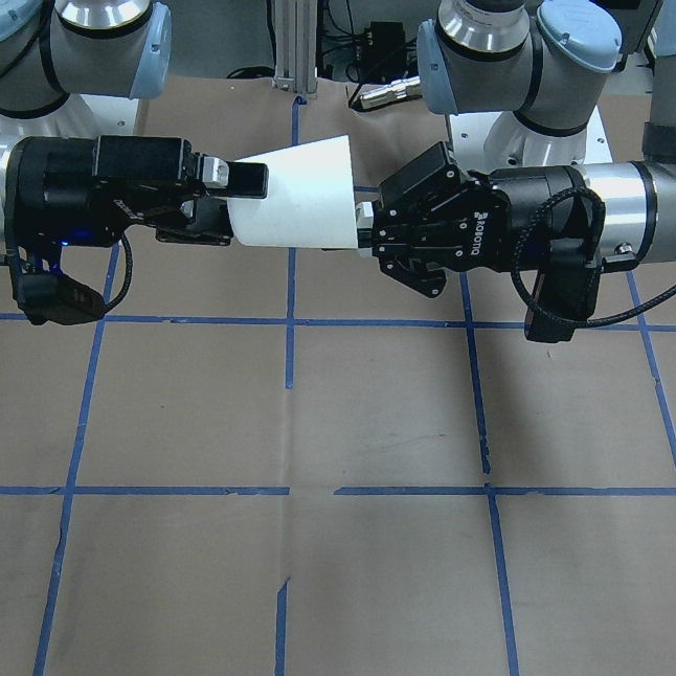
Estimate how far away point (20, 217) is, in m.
0.492
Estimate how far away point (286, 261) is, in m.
1.016
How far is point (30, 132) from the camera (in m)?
1.015
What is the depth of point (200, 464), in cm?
86.4
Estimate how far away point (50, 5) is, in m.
0.874
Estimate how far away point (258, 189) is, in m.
0.472
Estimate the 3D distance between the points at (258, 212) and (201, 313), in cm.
50.8
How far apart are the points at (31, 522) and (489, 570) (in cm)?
51.7
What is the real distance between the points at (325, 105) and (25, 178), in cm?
75.8
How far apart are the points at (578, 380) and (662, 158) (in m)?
0.463
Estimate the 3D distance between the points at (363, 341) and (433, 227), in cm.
44.1
